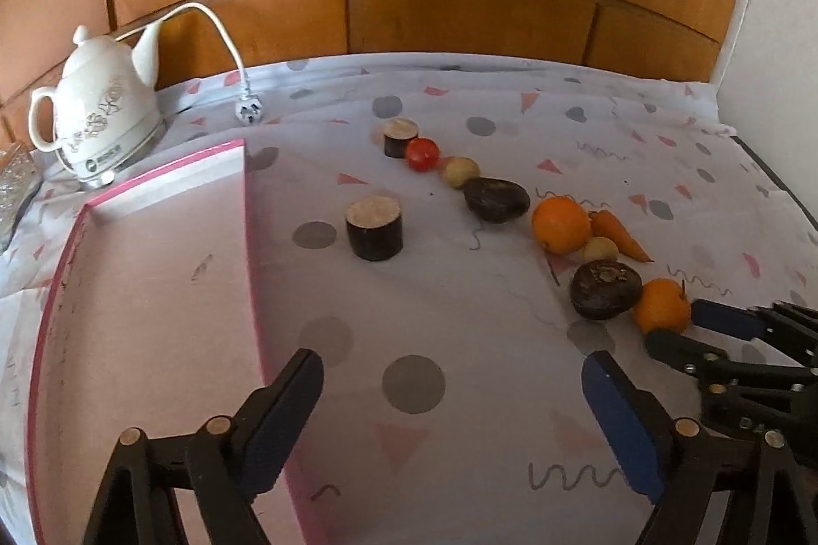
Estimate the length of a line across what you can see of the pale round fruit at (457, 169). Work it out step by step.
Physical span ≈ 2.8 cm
Edge pixels: (443, 179), (473, 160)
Span in the image = √((473 − 443)² + (179 − 160)²) = 36 px
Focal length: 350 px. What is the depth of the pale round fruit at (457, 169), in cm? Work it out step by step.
Depth = focal length × physical span ÷ span in the image = 350 × 2.8 ÷ 36 = 27.2 cm
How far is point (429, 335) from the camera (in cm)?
18.3
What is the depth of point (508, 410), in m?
0.16
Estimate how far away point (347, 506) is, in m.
0.12
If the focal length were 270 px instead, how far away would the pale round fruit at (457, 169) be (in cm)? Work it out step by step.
Depth = focal length × physical span ÷ span in the image = 270 × 2.8 ÷ 36 = 21.0 cm
